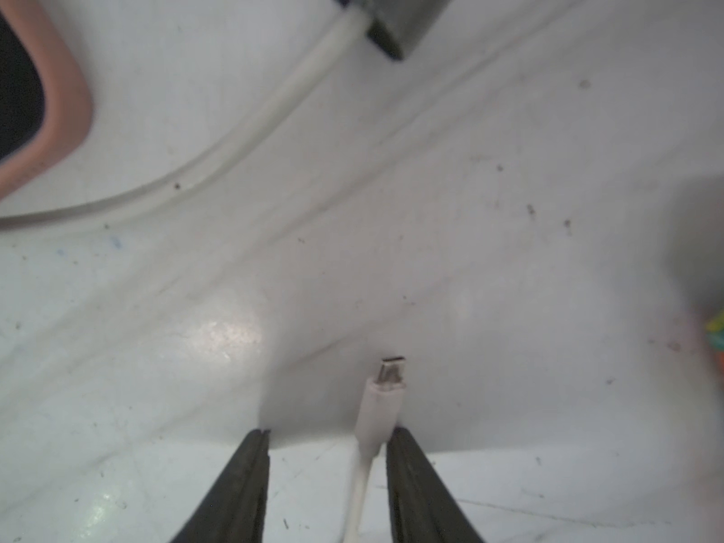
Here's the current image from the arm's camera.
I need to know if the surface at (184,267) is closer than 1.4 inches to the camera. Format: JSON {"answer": false}
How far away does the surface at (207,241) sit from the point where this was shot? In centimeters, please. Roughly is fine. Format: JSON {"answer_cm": 7}
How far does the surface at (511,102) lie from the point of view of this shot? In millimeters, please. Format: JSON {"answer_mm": 65}
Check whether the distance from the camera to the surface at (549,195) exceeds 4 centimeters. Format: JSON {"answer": true}
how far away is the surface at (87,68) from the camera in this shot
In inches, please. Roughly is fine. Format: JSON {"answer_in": 2}
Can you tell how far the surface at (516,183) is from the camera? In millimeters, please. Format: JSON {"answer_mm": 71}
